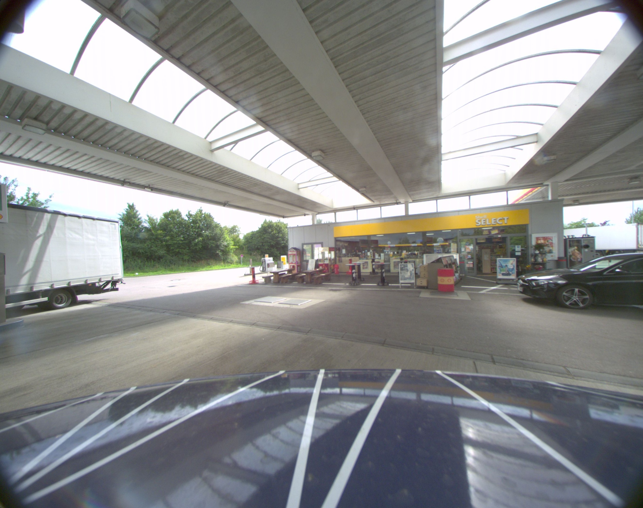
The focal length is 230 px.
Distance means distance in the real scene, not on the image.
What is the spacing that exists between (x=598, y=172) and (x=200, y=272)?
32.1m

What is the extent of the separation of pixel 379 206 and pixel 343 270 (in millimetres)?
5367

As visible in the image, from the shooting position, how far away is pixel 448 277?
857 centimetres

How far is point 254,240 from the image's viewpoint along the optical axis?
40.5 m

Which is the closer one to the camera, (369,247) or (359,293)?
(359,293)

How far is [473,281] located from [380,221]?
6652 mm

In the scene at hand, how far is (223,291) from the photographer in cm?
1269

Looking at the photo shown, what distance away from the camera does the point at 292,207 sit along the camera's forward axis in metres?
15.2

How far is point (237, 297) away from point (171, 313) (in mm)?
2978

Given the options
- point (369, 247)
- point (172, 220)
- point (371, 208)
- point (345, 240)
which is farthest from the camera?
point (172, 220)

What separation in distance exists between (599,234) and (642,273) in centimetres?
3379

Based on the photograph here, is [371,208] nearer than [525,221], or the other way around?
[525,221]

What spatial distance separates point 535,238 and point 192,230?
34.0 metres

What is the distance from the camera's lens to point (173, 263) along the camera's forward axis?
28.4 metres

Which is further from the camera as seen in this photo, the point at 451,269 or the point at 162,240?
the point at 162,240

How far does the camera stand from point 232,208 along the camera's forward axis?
1514 cm

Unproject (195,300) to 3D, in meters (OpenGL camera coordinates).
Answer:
(-5.57, -1.93, -9.88)

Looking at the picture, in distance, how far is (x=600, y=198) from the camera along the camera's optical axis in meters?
16.2

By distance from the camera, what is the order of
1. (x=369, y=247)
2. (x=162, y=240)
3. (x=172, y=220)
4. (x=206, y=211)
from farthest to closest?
1. (x=206, y=211)
2. (x=172, y=220)
3. (x=162, y=240)
4. (x=369, y=247)

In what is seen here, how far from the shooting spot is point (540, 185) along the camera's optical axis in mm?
11975

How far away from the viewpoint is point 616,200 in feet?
56.2

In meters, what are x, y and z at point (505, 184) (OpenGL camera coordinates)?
(9.72, 3.80, -11.98)

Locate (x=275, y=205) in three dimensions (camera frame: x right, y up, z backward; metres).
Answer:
(-2.98, 3.20, -14.21)
